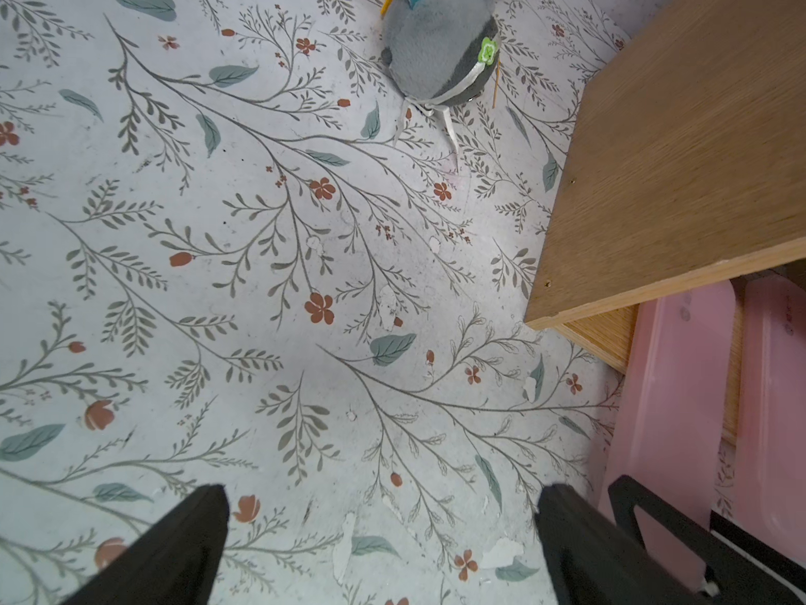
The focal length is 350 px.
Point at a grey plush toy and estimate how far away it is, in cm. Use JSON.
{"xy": [441, 35], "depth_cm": 21.0}
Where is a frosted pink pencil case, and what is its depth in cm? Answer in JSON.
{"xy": [672, 407], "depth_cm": 23.7}
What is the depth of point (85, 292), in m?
0.170
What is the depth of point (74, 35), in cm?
19.5
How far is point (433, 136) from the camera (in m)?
0.265
